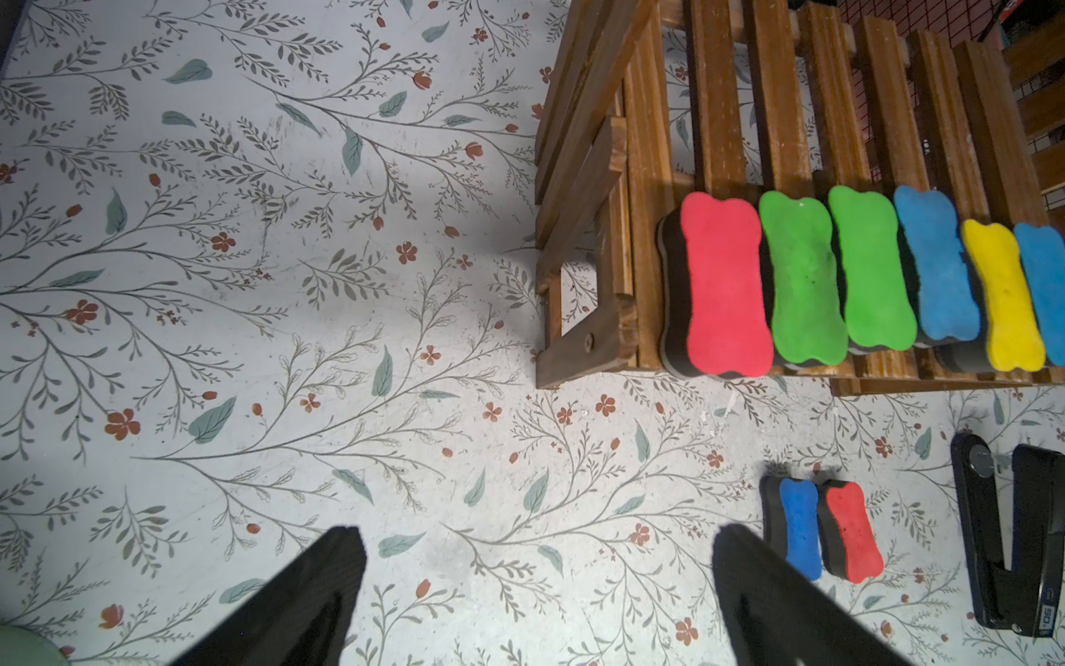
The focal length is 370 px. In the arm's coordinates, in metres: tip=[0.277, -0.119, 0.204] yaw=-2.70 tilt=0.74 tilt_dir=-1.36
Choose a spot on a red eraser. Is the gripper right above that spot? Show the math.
Red eraser: at (848, 544)
Spot straight below the gripper: (481, 470)
Error right in the image ≈ 0.294 m
Error up in the image ≈ -0.058 m
Image right, in the arm's axes = (cos(yaw), sin(yaw)) = (cos(-2.70), sin(-2.70)) = (-0.904, -0.427)
Image up, in the arm's axes = (-sin(yaw), cos(yaw)) = (0.427, -0.904)
Move = error right × image right + error up × image up = 0.294 × (-0.904, -0.427) + (-0.058) × (0.427, -0.904) = (-0.291, -0.073) m
New position = tip + move = (0.277, -0.119) + (-0.291, -0.073) = (-0.014, -0.192) m
Distance to move = √((-0.291)² + (-0.073)²) = 0.300 m
Lined up (within 0.02 m)? 0.300 ≥ 0.02, so no
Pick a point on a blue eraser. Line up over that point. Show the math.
Blue eraser: at (948, 313)
Spot straight below the gripper: (481, 470)
Error right in the image ≈ 0.196 m
Error up in the image ≈ 0.073 m
Image right, in the arm's axes = (cos(yaw), sin(yaw)) = (cos(-2.70), sin(-2.70)) = (-0.904, -0.427)
Image up, in the arm's axes = (-sin(yaw), cos(yaw)) = (0.427, -0.904)
Move = error right × image right + error up × image up = 0.196 × (-0.904, -0.427) + 0.073 × (0.427, -0.904) = (-0.146, -0.150) m
New position = tip + move = (0.277, -0.119) + (-0.146, -0.150) = (0.131, -0.269) m
Distance to move = √((-0.146)² + (-0.150)²) = 0.209 m
Lined up before moving (within 0.02 m)? 0.209 ≥ 0.02, so no
